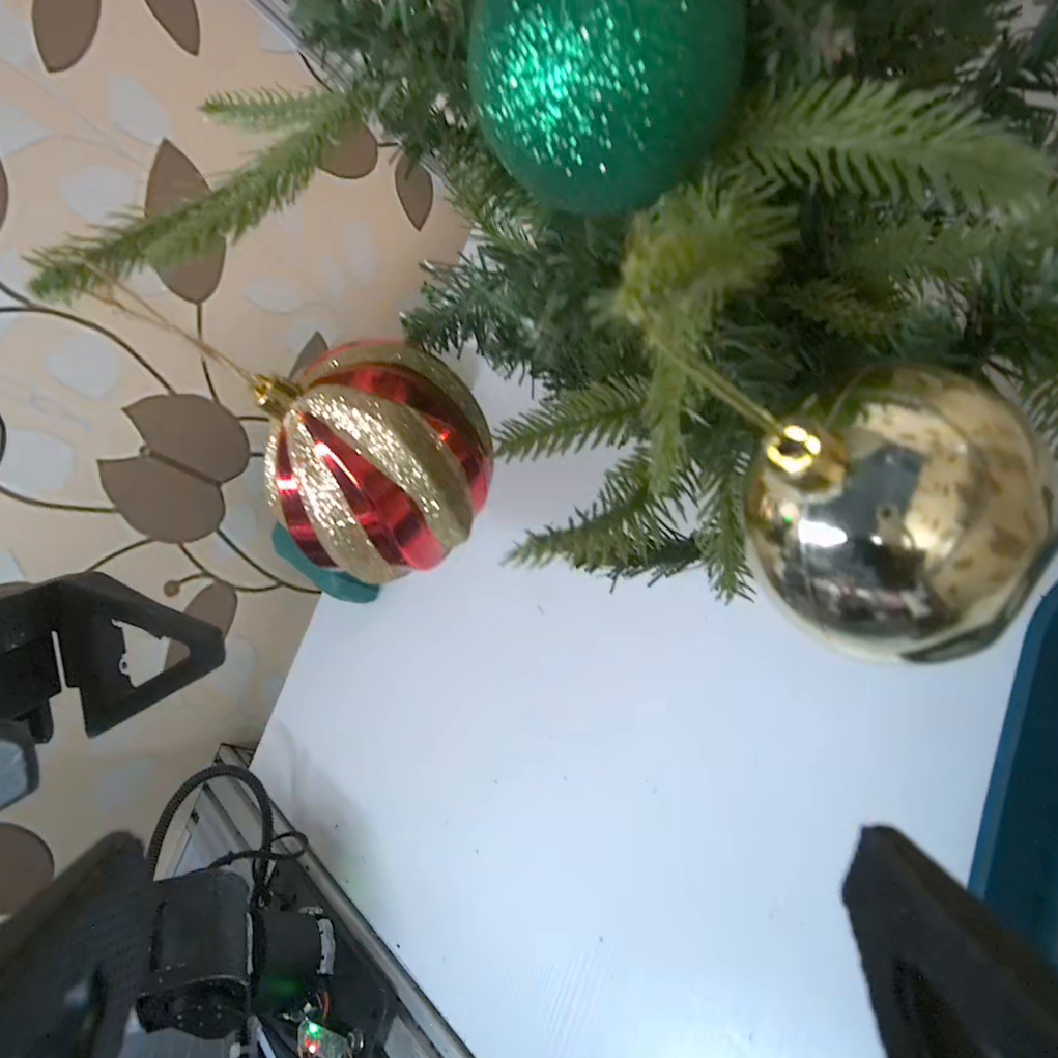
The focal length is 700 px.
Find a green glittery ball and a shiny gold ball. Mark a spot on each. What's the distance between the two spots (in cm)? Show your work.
Green glittery ball: pixel (609, 5), depth ≈ 12.9 cm
Shiny gold ball: pixel (907, 484), depth ≈ 12.7 cm
Difference across the image ≈ 9.8 cm
Depth difference = 12.9 - 12.7 = 0.2 cm
Total distance = √(difference across the image² + depth difference²) = √(9.8² + 0.2²) = 9.8 cm
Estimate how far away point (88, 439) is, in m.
0.714
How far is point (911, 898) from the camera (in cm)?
7.9
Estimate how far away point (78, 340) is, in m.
0.699
